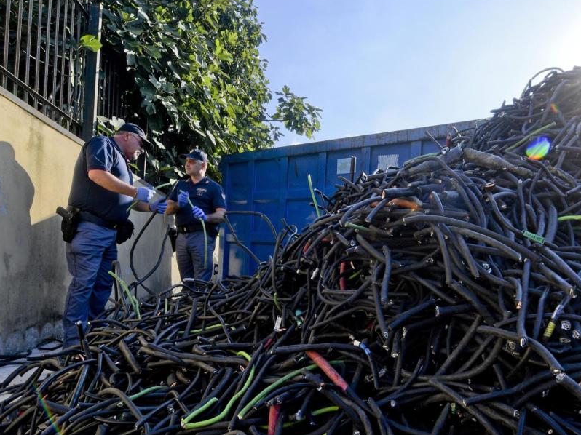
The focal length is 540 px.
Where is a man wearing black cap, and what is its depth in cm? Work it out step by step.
Pixel: (100, 220)
Opposite edges: (70, 345), (124, 124)
Span in the image = sqrt((124 - 70)^2 + (345 - 124)^2) = 228 px
True span: about 185.3 cm
Distance from the camera = focal length * true span / span in the image = 540 * 185.3 / 228 = 438.9 cm
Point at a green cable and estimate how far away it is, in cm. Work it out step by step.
Pixel: (271, 388)
Opposite edges: (237, 414), (314, 364)
Span in the image = sqrt((314 - 237)^2 + (414 - 364)^2) = 92 px
True span: about 35.5 cm
Distance from the camera = focal length * true span / span in the image = 540 * 35.5 / 92 = 208.4 cm
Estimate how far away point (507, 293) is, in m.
1.981
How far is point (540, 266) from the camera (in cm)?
200.5
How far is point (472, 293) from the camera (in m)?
2.013
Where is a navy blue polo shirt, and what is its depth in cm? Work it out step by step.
Pixel: (92, 191)
Opposite edges: (97, 136), (105, 220)
Span in the image = sqrt((105 - 97)^2 + (220 - 136)^2) = 84 px
True span: about 68.1 cm
Distance from the camera = focal length * true span / span in the image = 540 * 68.1 / 84 = 437.8 cm
